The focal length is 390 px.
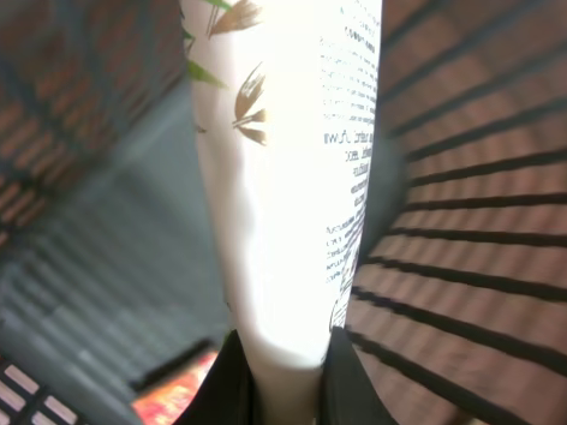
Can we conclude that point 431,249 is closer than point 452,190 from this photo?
Yes

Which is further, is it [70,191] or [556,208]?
[70,191]

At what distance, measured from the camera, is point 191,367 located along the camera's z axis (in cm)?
31.1

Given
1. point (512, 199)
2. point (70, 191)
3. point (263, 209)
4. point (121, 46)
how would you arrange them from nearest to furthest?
1. point (263, 209)
2. point (121, 46)
3. point (512, 199)
4. point (70, 191)

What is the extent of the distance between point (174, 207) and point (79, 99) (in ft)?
0.439

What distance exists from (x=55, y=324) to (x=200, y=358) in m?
0.118

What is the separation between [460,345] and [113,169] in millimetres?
286

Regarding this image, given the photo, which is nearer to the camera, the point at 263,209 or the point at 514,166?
the point at 263,209

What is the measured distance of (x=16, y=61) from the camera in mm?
164

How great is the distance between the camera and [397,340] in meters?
0.262

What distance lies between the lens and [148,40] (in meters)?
0.235

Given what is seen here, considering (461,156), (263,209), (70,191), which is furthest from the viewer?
(461,156)

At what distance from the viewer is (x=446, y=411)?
19.5 cm

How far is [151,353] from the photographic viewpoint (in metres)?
0.325

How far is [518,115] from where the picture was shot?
27.5 cm

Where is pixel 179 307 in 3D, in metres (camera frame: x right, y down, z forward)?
(-0.090, 0.082, 0.335)

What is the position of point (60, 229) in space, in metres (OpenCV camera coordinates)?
(-0.181, 0.014, 0.312)

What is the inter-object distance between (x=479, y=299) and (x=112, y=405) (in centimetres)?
28.8

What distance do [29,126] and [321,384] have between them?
0.212 m

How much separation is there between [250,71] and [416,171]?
356 mm

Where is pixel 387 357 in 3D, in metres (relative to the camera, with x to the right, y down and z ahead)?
(0.068, 0.095, 0.256)

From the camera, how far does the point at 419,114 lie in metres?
0.339

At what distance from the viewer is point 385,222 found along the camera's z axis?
1.287 feet
